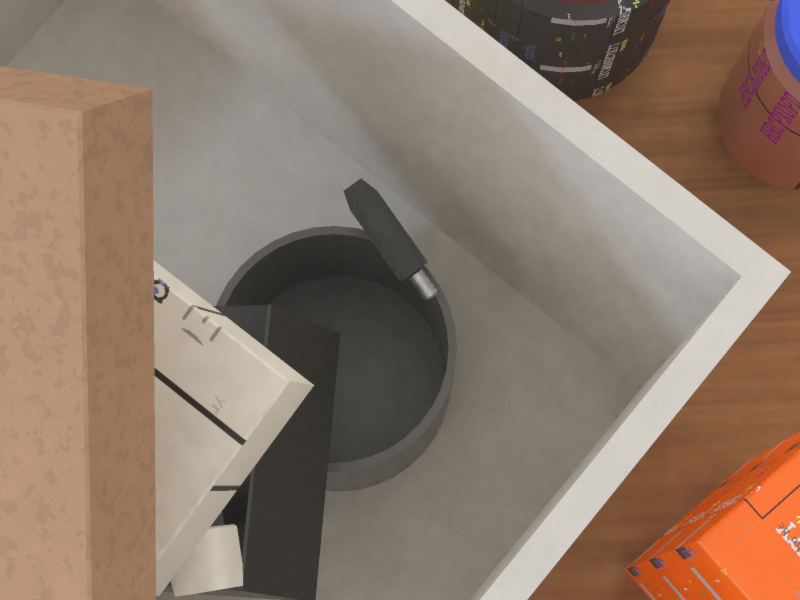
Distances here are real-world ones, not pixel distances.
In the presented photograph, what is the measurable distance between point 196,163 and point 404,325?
0.352 feet

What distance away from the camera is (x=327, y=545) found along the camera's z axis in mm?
702

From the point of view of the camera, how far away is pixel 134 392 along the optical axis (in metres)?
0.457

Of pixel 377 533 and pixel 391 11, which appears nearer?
pixel 391 11

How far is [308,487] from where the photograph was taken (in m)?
0.594

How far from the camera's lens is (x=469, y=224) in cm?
68.2

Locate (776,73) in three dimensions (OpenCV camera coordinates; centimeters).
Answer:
(13.2, -7.9, 63.7)

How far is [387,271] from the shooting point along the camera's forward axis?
0.687 m

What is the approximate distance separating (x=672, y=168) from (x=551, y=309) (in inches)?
3.23

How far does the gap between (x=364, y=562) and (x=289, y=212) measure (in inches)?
5.59

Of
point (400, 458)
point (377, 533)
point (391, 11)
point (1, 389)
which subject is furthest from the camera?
point (377, 533)

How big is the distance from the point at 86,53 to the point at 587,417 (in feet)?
0.821

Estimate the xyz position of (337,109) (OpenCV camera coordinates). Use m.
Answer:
(-0.023, -0.071, 0.678)

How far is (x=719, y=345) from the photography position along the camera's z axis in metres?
0.497

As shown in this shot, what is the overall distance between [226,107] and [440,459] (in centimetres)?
16.7

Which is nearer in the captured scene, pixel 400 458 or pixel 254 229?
pixel 400 458

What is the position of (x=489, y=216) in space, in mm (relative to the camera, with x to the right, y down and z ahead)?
(32, -30, 650)

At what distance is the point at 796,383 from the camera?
2.354 ft

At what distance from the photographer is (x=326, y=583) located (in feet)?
2.295

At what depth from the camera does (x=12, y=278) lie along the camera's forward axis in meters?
0.437

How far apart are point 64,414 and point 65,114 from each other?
0.075 m

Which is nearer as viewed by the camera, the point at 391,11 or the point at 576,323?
the point at 391,11

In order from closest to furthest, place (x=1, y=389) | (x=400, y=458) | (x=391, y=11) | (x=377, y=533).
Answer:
(x=1, y=389) < (x=391, y=11) < (x=400, y=458) < (x=377, y=533)
